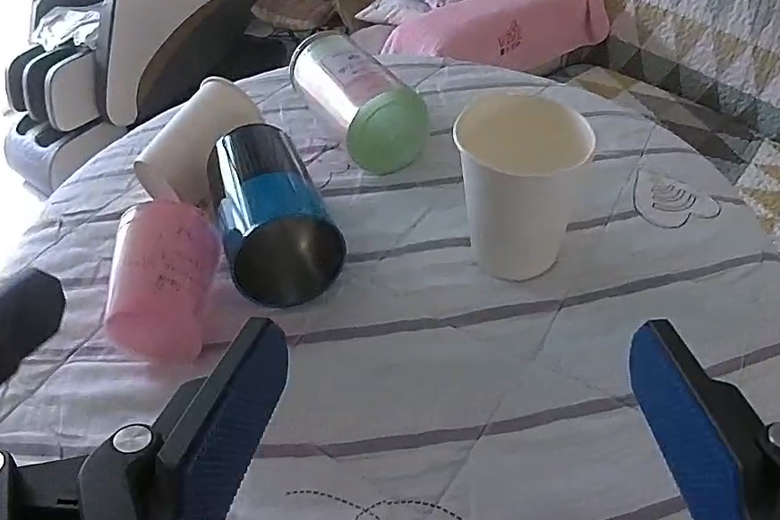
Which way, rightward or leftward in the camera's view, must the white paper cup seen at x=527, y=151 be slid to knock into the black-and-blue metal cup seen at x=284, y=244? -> Leftward.
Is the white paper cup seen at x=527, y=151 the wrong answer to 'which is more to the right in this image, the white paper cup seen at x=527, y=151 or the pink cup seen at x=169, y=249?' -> No.
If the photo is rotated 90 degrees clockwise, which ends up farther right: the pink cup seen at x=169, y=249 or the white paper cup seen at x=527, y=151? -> The white paper cup.
